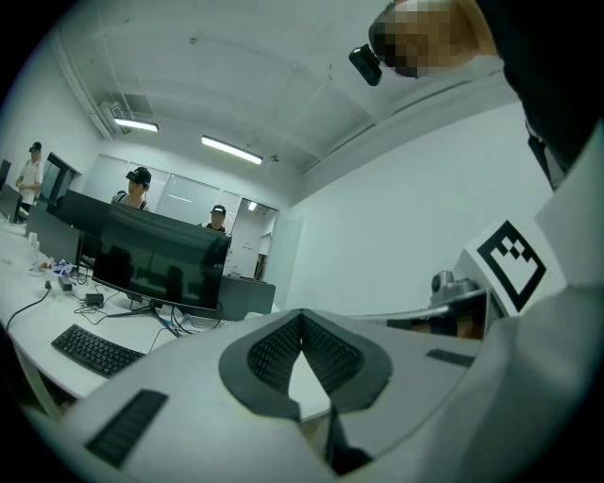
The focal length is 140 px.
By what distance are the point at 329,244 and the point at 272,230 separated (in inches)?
70.46

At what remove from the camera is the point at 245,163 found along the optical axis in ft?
9.560

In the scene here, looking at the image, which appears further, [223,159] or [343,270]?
[223,159]

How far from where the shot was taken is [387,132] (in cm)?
156.2

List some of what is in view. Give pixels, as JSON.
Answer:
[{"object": "keyboard", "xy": [93, 350]}]

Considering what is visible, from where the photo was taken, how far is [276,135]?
2.333 m

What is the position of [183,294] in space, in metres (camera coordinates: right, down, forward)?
(-0.495, 0.229, 0.477)

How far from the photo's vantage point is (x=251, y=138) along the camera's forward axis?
2292mm

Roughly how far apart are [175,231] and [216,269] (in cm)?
24.6

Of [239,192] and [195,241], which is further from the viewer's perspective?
[239,192]

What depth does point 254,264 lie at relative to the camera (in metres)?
3.465

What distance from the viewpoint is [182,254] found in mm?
499

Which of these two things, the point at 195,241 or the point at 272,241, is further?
the point at 272,241

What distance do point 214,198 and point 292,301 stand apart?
2.514 metres

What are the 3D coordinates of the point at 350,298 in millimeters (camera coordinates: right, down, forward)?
(505, 597, 1358)

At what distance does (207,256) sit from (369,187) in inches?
63.89

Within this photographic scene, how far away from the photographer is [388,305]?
1.019 metres

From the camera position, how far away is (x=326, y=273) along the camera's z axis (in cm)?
176.6
